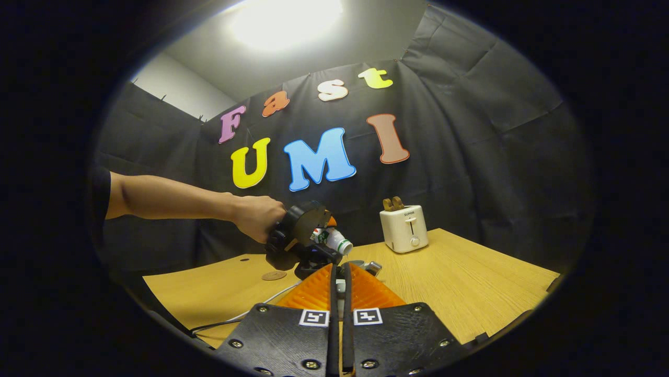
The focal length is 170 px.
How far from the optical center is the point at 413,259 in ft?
1.382

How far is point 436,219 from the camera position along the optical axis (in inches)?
27.50

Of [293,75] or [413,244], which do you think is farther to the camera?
[293,75]

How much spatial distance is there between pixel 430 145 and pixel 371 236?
613 millimetres

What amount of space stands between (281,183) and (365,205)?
455mm

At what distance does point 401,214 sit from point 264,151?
84.9 cm

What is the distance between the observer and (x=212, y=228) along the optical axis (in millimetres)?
907

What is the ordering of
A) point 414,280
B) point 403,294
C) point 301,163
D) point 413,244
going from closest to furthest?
point 403,294 → point 414,280 → point 413,244 → point 301,163

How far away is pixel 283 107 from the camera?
3.332 ft

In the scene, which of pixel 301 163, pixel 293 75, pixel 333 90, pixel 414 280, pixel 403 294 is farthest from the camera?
pixel 293 75

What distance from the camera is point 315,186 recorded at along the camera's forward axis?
0.826 metres

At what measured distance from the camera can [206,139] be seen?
3.567 feet

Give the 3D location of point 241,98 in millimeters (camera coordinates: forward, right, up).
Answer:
(2351, -1832, 2085)

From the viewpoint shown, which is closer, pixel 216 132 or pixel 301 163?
pixel 301 163

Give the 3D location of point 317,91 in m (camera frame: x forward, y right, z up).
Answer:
(0.989, -0.129, 0.827)

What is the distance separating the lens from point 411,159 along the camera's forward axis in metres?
0.772

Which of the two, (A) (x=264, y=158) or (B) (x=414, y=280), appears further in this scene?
(A) (x=264, y=158)

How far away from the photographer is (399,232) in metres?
0.503

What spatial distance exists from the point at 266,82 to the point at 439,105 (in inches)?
108.77

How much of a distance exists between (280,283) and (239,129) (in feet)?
3.979

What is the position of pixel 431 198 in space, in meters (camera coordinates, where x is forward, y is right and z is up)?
(0.723, 0.475, -0.033)

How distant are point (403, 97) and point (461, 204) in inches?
30.58

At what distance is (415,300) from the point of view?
21.5cm
